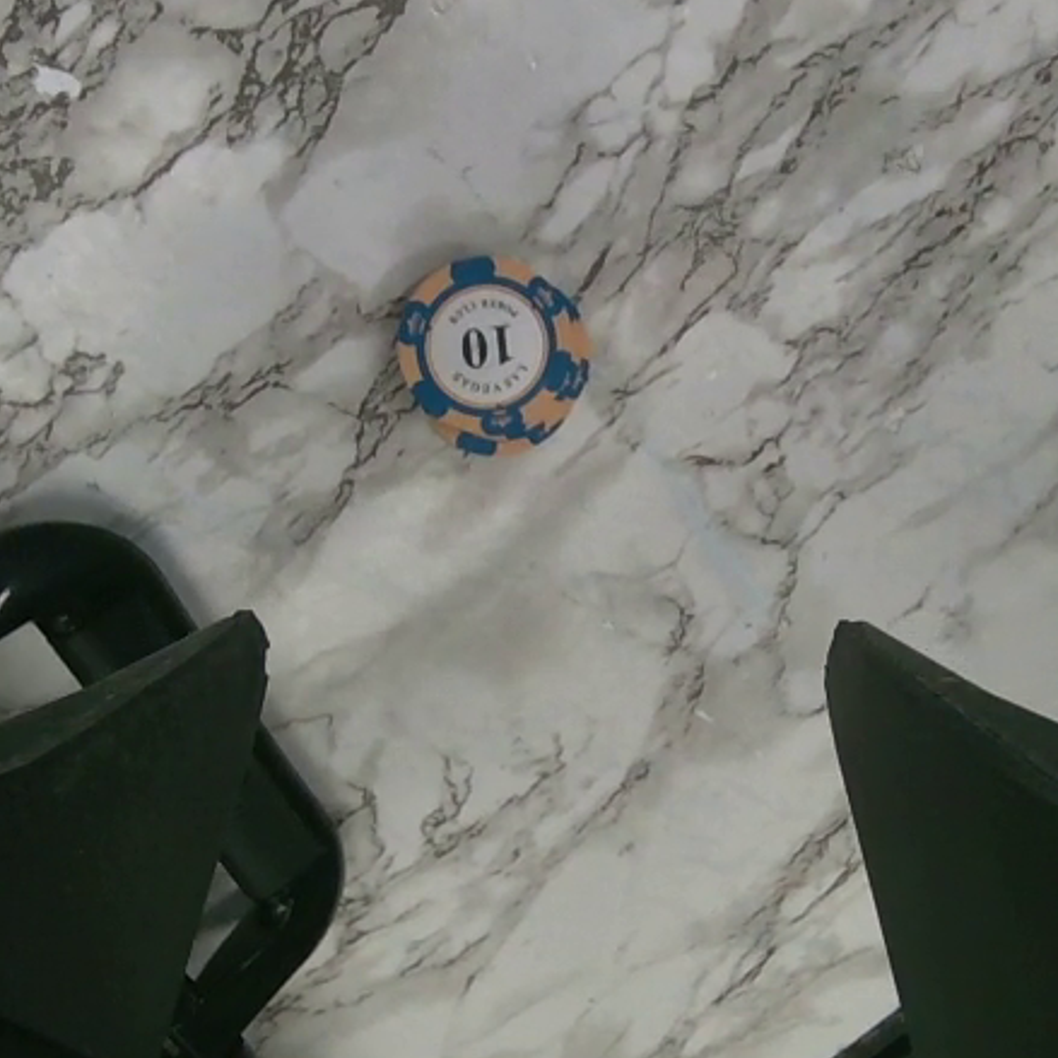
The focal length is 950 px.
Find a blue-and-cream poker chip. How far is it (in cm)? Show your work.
Location: (490, 336)
Edges: (413, 292), (567, 415)
Size in pixels = sqrt((567 - 413)^2 + (415 - 292)^2) = 197 px
Physical size: about 4.7 cm
Distance = focal length * physical size / size in pixels = 950 * 4.7 / 197 = 22.7 cm
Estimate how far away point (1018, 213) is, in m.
0.250
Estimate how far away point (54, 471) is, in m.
0.212
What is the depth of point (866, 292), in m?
0.248
